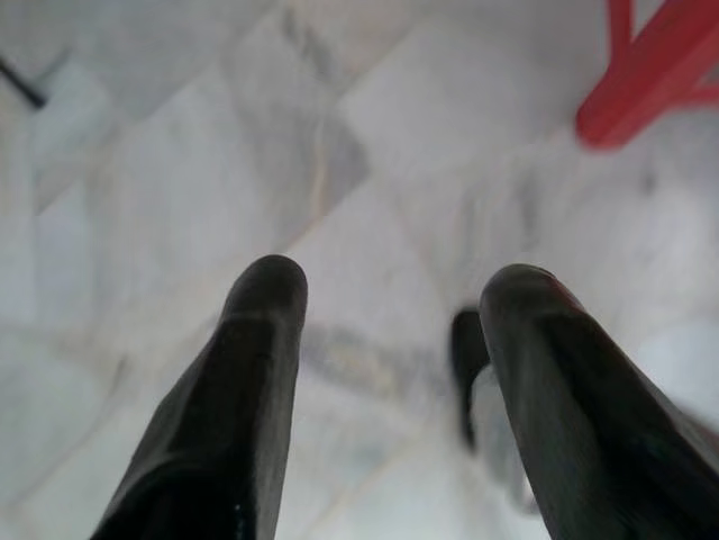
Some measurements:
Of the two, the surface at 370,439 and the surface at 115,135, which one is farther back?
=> the surface at 115,135
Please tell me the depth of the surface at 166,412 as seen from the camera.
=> 0.068 m
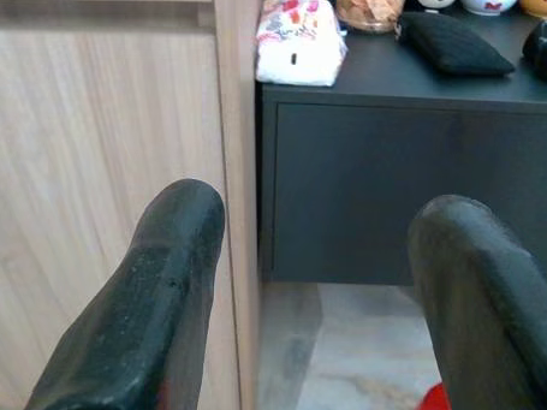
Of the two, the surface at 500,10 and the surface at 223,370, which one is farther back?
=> the surface at 500,10
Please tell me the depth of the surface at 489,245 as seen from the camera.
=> 0.079 m
